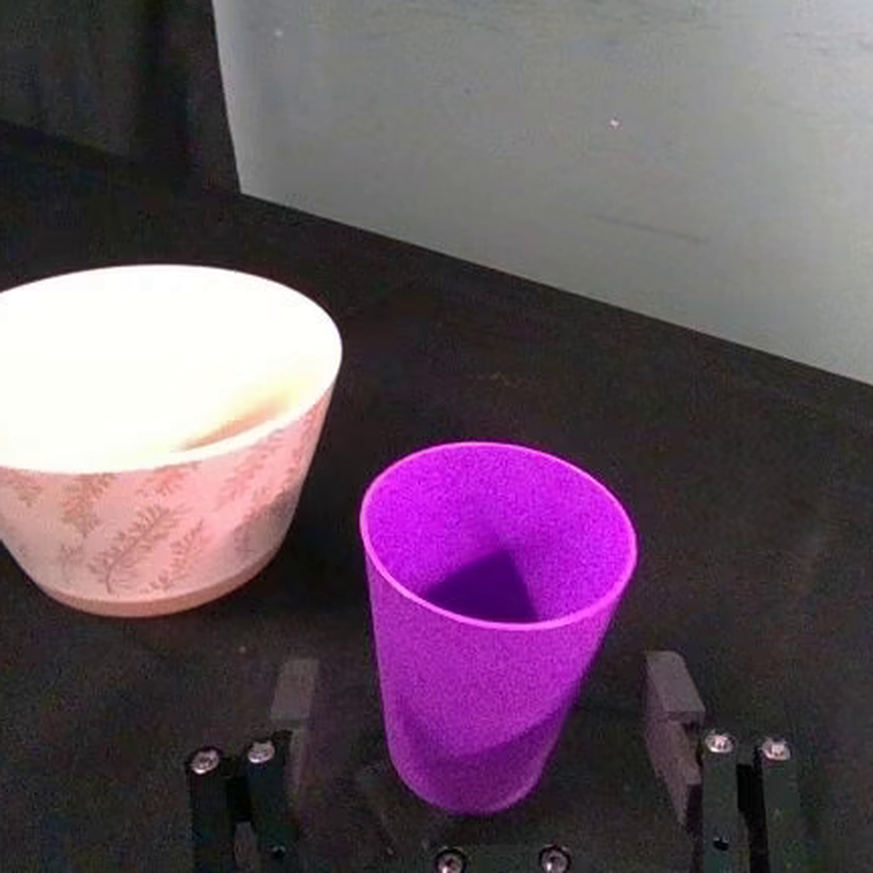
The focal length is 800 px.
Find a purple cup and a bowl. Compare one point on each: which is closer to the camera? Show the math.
Purple cup: at (502, 554), depth ~ 22.3 cm
Bowl: at (126, 417), depth ~ 32.0 cm
Comparison: 22.3 < 32.0
Closer: purple cup
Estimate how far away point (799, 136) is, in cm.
65.5
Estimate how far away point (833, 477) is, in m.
0.347
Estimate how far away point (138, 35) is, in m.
0.837
